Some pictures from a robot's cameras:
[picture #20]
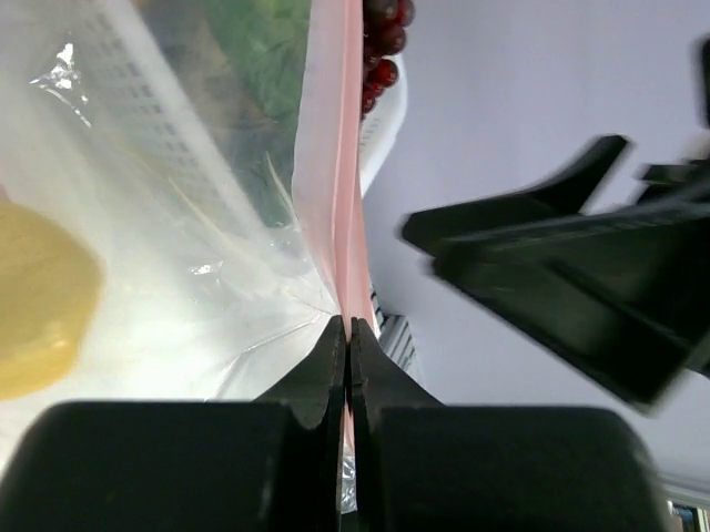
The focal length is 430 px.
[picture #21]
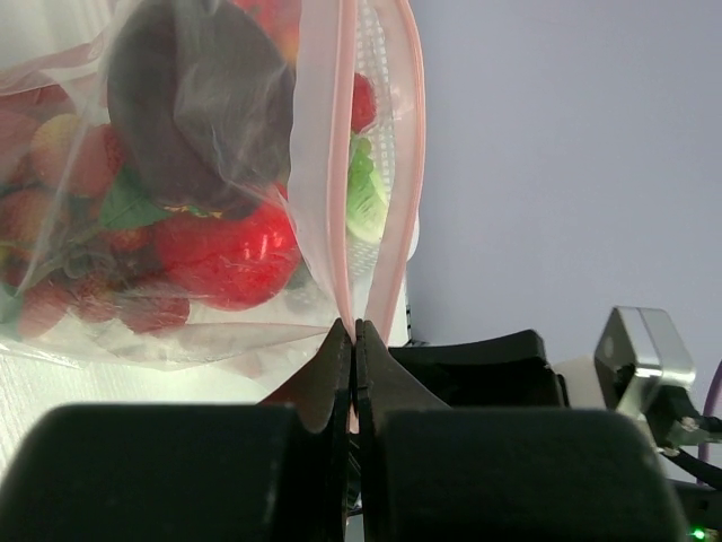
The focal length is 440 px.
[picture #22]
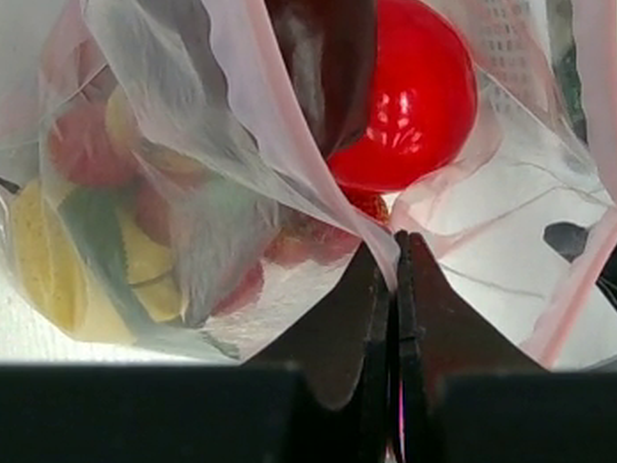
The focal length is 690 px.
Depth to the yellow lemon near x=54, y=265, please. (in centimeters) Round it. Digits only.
35

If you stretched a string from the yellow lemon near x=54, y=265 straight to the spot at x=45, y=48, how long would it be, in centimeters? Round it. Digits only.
11

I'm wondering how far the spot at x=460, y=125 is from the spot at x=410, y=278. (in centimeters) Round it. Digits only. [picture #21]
29

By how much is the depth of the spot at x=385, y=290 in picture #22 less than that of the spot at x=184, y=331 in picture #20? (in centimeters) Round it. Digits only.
22

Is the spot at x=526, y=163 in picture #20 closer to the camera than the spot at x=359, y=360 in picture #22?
no

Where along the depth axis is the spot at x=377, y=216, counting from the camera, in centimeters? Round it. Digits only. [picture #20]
61

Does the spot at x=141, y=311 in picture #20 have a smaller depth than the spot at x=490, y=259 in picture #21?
yes

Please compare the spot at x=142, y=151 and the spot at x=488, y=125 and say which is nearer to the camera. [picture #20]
spot at x=142, y=151

